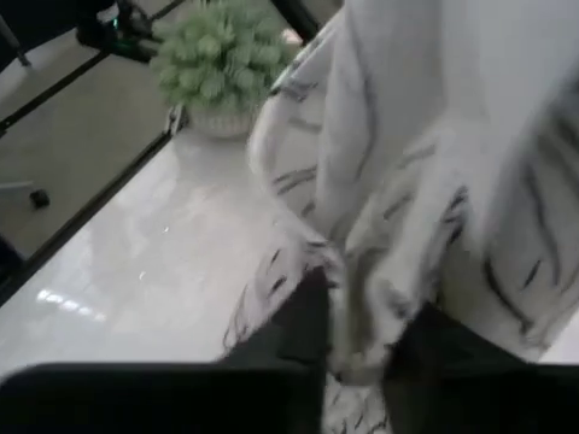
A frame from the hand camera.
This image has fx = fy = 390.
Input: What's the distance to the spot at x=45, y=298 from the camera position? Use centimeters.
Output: 37.1cm
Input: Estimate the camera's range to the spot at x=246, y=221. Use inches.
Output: 16.3in
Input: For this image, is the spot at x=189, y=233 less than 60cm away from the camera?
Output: Yep
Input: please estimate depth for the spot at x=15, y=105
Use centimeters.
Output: 170.4cm
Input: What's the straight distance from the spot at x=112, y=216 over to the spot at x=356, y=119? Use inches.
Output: 15.6in
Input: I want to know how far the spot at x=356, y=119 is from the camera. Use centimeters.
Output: 8.7cm
